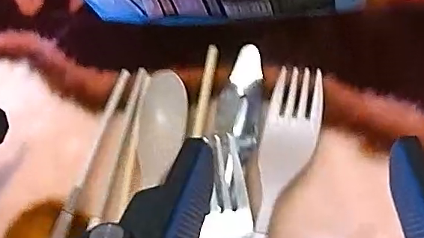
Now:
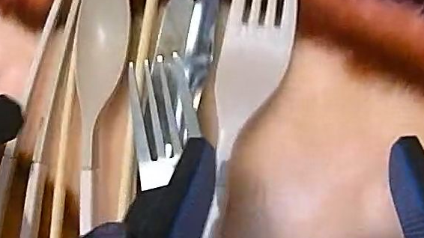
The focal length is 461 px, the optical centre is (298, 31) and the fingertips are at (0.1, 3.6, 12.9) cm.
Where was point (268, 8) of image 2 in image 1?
[300, 104]
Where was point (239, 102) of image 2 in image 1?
[277, 174]
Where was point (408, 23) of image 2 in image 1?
[406, 116]
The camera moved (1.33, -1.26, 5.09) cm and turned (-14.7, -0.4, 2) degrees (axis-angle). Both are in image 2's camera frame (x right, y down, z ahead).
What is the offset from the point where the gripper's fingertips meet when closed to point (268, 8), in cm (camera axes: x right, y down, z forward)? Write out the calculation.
Same point in image 1: (300, 104)
Lens distortion: small
Corrected for the turn = (300, 104) rotated by (14.7, 0.4, -2) degrees = (304, -15)
Disparity in x = 304 - 268 = 36 px
Pixels from centre = 304 - 298 = 6 px
Depth = (focal length * move right - pixels from centre * move ahead) / disparity = (461 * 1.33 - 6 * 5.09) / 36 = (613.13 - 30.54) / 36 = 582.59 / 36 = 16.2 cm
Right of the camera = (x - centre x) * depth / focal length = (268 - 298) * 16.2 / 461 = -1.1 cm
Down from the camera = (y - centre y) * depth / focal length = (8 - 31) * 16.2 / 461 = -0.8 cm
From the fingertips = (right, down, depth) - fingertips = (-1.1, -0.8, 16.2) - (0.1, 3.6, 12.9) = (-1.2, -4.4, 3.3) cm
Between the fingers? no
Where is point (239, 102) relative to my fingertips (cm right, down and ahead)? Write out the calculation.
Same point in image 1: (277, 174)
Lens distortion: too large to triangulate
Depth ~ 15.0 cm
Right of the camera = (x - centre x) * depth / focal length = (239 - 298) * 15.0 / 461 = -1.9 cm
Down from the camera = (y - centre y) * depth / focal length = (102 - 31) * 15.0 / 461 = 2.3 cm
From the fingertips = (right, down, depth) - fingertips = (-1.9, 2.3, 15.0) - (0.1, 3.6, 12.9) = (-2.0, -1.3, 2.1) cm
Between the fingers? no
